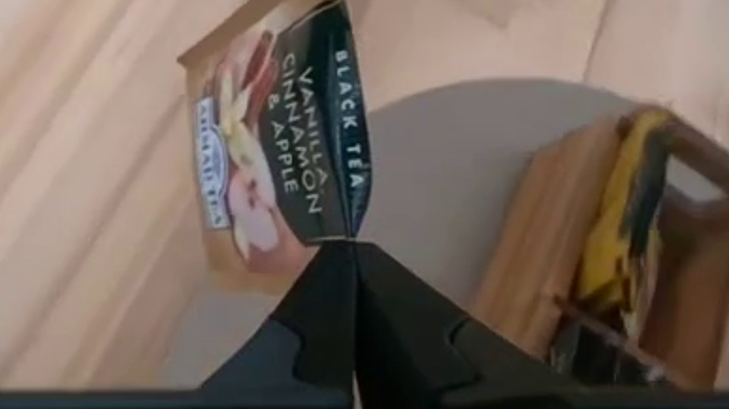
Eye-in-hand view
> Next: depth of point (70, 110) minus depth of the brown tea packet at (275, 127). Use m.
My estimate is 0.098 meters.
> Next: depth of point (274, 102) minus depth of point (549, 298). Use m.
My estimate is -0.092 meters.
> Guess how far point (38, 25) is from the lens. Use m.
Approximately 0.217 meters.
